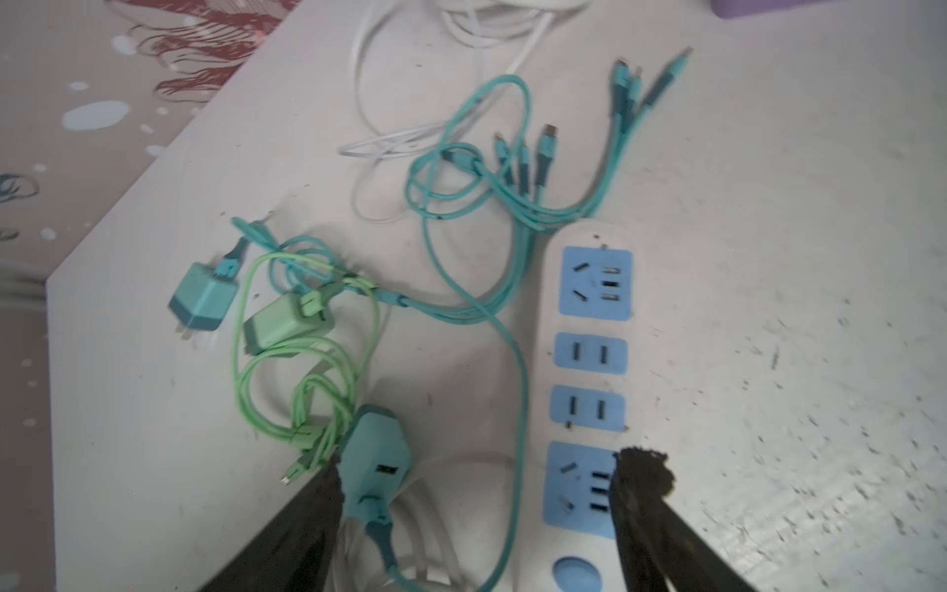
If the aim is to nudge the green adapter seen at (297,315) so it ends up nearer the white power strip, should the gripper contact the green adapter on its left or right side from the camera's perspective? left
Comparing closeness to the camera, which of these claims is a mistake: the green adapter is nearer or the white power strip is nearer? the green adapter is nearer
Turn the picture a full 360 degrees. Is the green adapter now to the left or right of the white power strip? left
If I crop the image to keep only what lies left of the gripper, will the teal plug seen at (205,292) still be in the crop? yes
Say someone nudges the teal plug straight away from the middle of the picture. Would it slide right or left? left
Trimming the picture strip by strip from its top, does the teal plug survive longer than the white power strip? no
